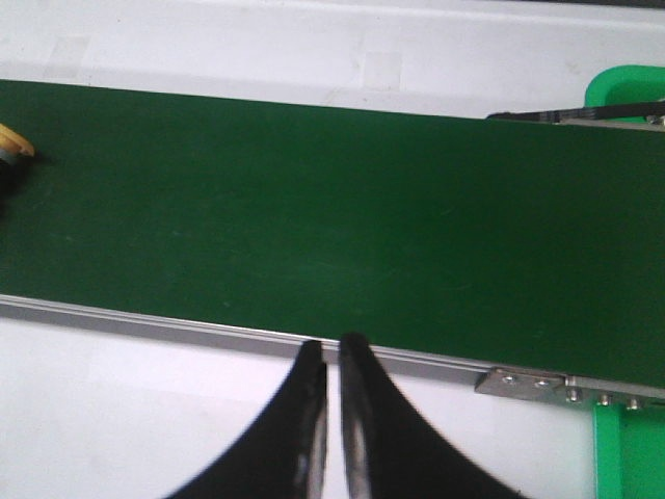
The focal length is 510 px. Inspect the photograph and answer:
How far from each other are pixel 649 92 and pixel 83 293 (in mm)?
401

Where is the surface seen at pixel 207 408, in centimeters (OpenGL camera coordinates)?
(-7.7, -10.8, -32.7)

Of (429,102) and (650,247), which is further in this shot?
(429,102)

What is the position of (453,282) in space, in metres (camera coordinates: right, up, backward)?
(0.067, -0.024, -0.277)

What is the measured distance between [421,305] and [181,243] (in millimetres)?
141

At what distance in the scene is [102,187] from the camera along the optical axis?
0.32 meters

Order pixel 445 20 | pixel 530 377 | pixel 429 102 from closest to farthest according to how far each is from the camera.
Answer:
pixel 530 377
pixel 429 102
pixel 445 20

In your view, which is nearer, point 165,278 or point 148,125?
point 165,278

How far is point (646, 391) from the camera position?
0.811 feet

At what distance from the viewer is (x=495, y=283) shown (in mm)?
275

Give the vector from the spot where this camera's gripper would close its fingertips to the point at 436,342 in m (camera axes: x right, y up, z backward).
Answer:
(0.053, -0.022, -0.147)

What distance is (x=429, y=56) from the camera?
427 mm

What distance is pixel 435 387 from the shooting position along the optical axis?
315mm

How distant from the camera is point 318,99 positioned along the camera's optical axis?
416 mm

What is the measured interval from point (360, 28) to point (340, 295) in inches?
10.67

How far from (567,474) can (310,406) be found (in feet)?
0.90

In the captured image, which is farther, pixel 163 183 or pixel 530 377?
pixel 163 183

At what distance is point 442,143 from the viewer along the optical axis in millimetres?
312

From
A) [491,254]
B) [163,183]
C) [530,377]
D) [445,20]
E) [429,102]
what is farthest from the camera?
[445,20]

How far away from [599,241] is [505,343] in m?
0.08

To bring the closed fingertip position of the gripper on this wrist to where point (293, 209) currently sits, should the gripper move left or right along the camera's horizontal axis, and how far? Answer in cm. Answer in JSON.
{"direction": "left", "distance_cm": 2.4}

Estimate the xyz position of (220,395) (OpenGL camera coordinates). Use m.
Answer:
(-0.069, -0.101, -0.330)

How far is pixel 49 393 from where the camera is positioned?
13.17 inches

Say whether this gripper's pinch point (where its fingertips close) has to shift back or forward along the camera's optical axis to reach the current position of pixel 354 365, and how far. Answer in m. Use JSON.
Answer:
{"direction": "back", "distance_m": 0.019}

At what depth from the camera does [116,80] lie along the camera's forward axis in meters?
0.43

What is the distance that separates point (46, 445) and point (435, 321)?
252 mm

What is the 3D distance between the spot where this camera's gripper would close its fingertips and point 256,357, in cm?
23.2
